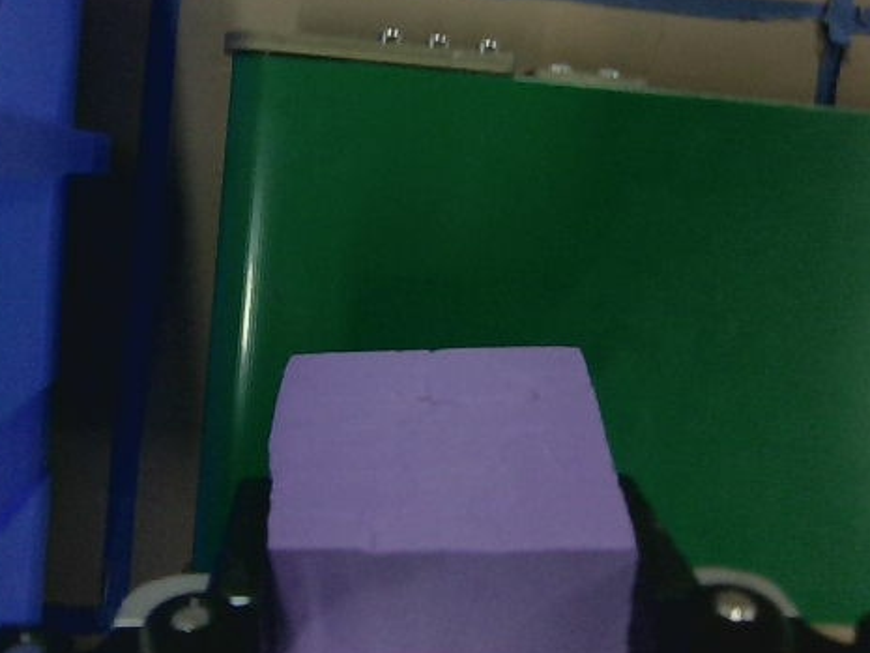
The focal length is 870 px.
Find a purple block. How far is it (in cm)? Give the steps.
Location: (449, 522)
Endpoints: (272, 505), (623, 505)
Span in pixels = 623 - 272 = 351 px
Physical span ~ 5.8 cm
Distance = focal length * physical span / span in pixels = 870 * 5.8 / 351 = 14.4 cm
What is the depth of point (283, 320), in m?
0.245
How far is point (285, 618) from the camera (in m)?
0.138
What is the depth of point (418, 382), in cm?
17.2
